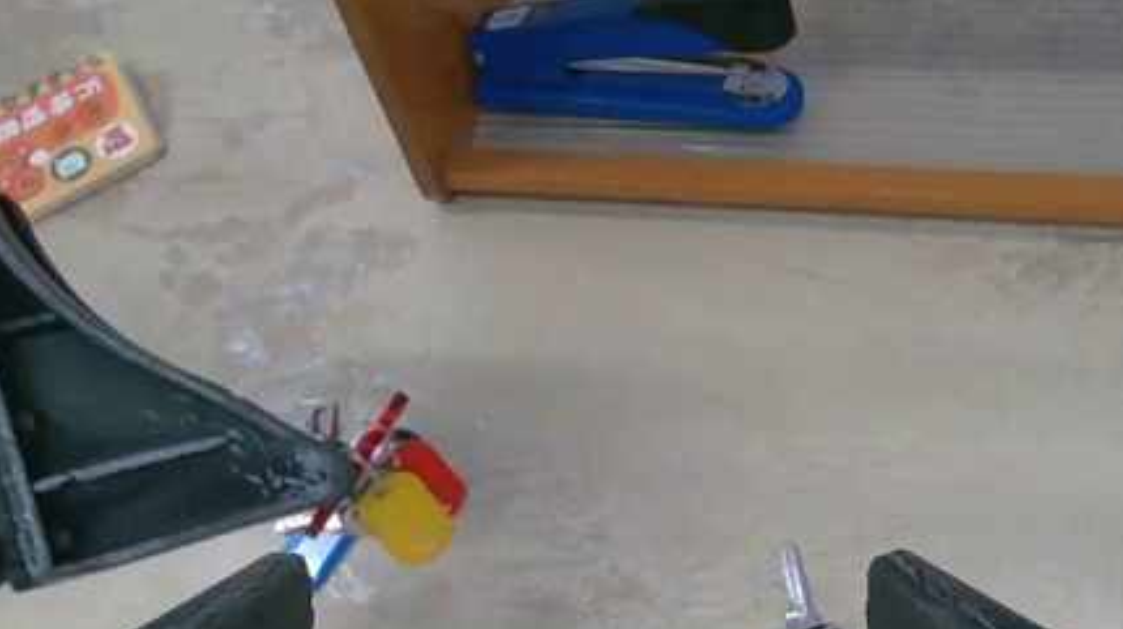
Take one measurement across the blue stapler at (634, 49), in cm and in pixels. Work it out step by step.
True size ≈ 14.0 cm
Edges: (471, 49), (774, 49)
Size in the image = 774 − 471 = 303 px
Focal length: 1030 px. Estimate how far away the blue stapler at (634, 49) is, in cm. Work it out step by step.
Depth = focal length × true size ÷ size in the image = 1030 × 14.0 ÷ 303 = 47.6 cm
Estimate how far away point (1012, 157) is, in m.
0.44
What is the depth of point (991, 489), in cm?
38.3
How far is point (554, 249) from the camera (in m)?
0.46
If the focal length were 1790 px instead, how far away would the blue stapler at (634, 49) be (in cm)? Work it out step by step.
Depth = focal length × true size ÷ size in the image = 1790 × 14.0 ÷ 303 = 82.7 cm
